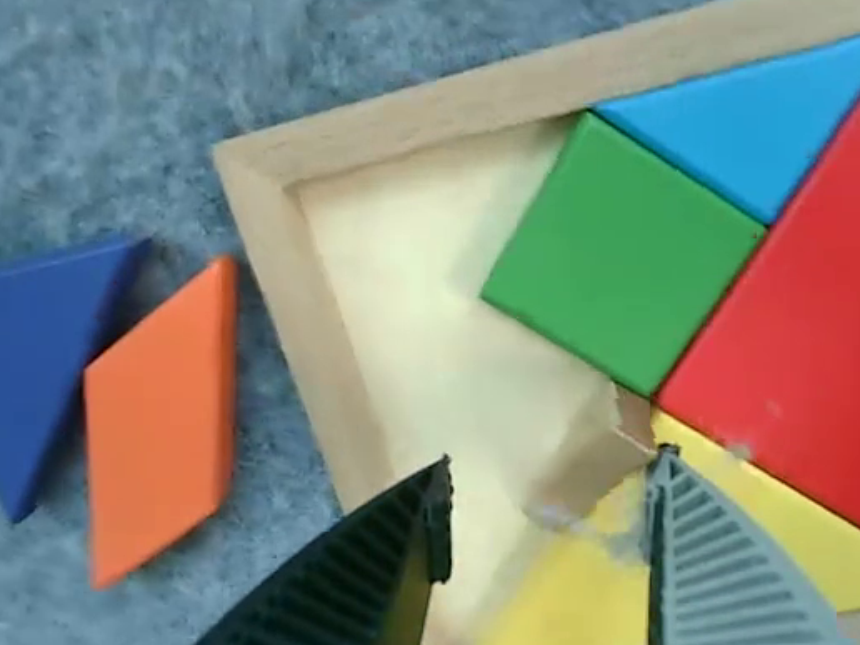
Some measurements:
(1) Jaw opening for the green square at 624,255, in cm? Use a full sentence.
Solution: To grasp the green square at 624,255, the gripper must open about 3.5 centimetres.
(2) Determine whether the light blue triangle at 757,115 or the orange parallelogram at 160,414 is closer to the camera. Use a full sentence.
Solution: Of the light blue triangle at 757,115 and the orange parallelogram at 160,414, the one in front from the camera's view is the light blue triangle.
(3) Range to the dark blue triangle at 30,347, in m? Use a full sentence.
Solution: The dark blue triangle at 30,347 appears at a camera distance of 0.135 metres.
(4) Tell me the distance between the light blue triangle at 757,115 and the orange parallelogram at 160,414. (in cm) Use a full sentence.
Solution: The segment joining the light blue triangle at 757,115 and the orange parallelogram at 160,414 has a length of 11.4 centimetres.
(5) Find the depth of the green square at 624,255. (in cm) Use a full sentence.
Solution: The green square at 624,255 is at a depth of 12.4 centimetres.
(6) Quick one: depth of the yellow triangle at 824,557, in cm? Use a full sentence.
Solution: The yellow triangle at 824,557 has a depth from the camera of 13.9 centimetres.
